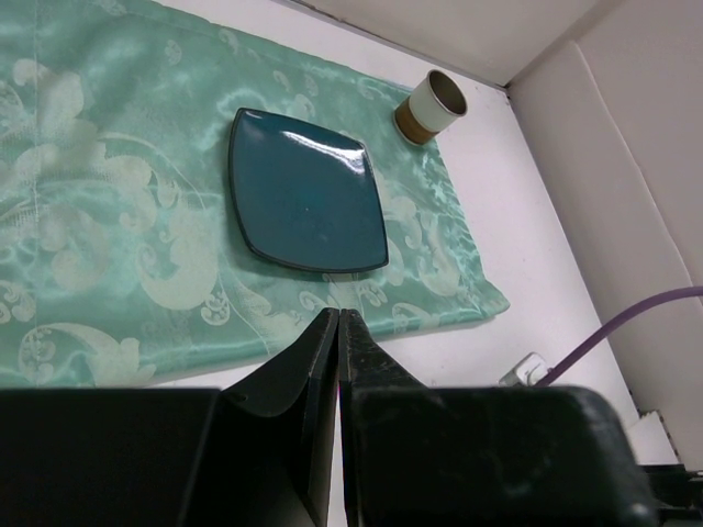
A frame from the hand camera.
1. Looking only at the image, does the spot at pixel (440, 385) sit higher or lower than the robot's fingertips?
lower
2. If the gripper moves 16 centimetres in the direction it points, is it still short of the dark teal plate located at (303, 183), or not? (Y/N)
Y
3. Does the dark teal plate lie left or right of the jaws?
left
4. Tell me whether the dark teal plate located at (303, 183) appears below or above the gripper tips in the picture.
above
